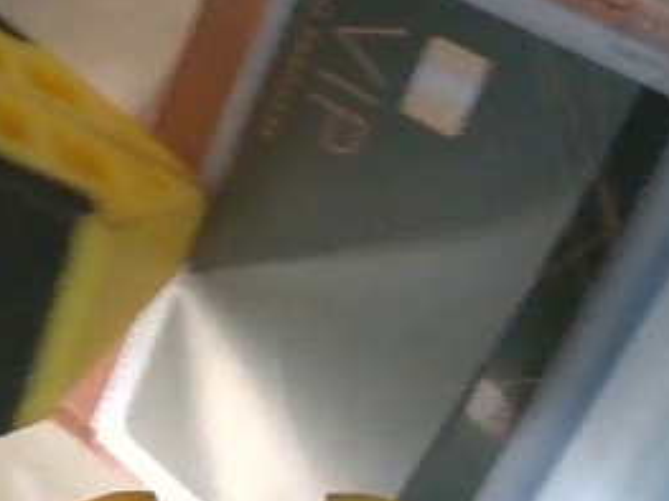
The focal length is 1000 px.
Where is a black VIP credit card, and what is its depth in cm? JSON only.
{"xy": [443, 169], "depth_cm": 13.5}
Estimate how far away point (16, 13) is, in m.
0.175
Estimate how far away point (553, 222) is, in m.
0.129
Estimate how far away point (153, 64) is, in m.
0.164
